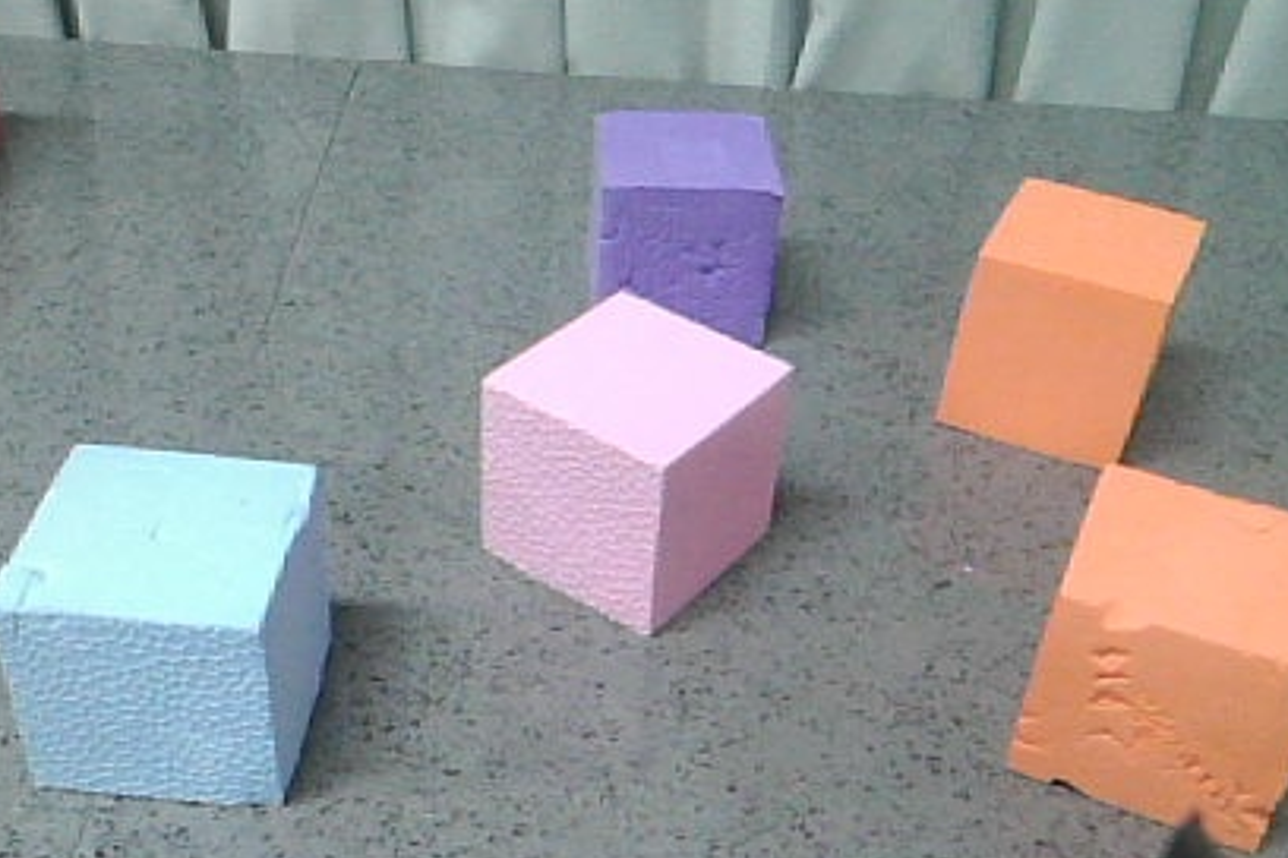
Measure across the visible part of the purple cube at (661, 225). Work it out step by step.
Physical span ≈ 6.0 cm
Endpoints: (596, 222), (779, 231)
Span in the image = √((779 - 596)² + (231 - 222)²) = 183 px
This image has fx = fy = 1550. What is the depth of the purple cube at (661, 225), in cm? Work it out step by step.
Depth = focal length · physical span / span in the image = 1550 · 6.0 / 183 = 50.8 cm
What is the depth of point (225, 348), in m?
0.522
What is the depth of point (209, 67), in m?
0.684
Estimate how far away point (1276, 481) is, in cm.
49.7
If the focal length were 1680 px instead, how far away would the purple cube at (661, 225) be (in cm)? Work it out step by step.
Depth = focal length · physical span / span in the image = 1680 · 6.0 / 183 = 55.1 cm
